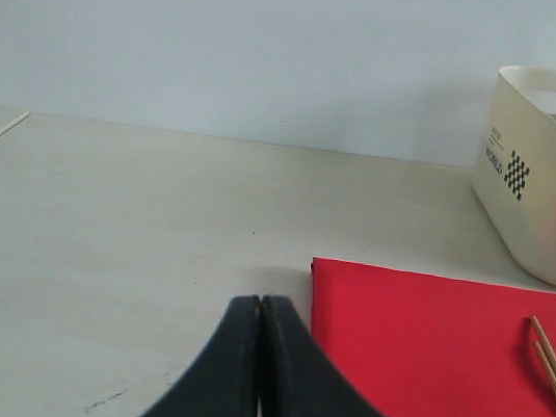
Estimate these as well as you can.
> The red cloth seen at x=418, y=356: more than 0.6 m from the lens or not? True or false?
False
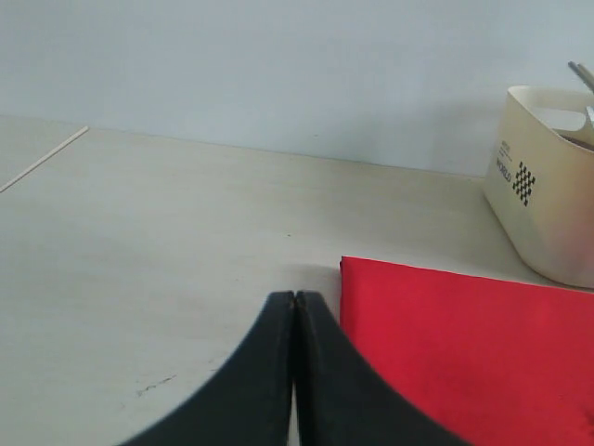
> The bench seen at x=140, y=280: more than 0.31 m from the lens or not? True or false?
True
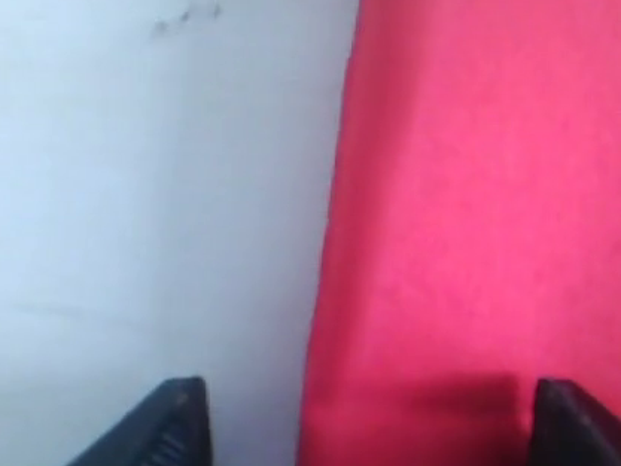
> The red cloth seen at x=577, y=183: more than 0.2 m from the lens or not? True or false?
False
